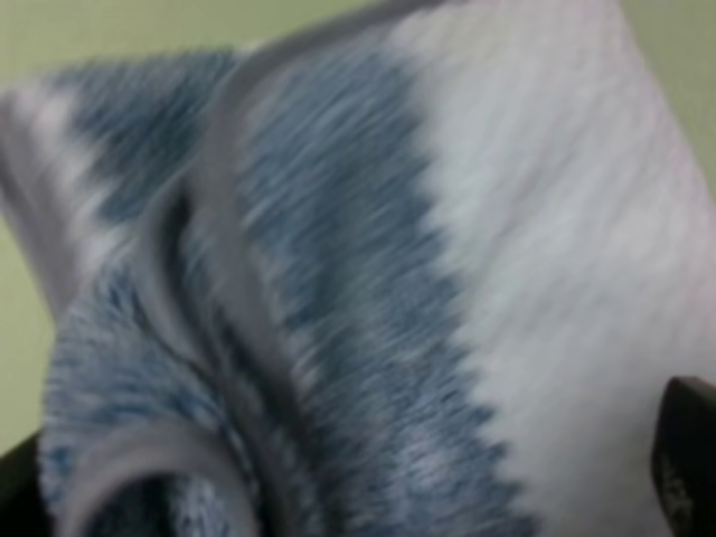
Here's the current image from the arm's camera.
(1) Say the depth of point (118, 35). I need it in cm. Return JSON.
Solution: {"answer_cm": 22.0}
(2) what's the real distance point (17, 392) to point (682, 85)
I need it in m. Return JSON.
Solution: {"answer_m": 0.230}
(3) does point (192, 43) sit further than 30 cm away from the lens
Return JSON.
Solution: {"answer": false}
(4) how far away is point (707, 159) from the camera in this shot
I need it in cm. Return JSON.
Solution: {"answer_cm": 21.7}
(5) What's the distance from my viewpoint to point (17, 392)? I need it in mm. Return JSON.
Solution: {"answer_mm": 211}
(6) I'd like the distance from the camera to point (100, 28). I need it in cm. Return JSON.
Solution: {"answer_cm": 22.0}
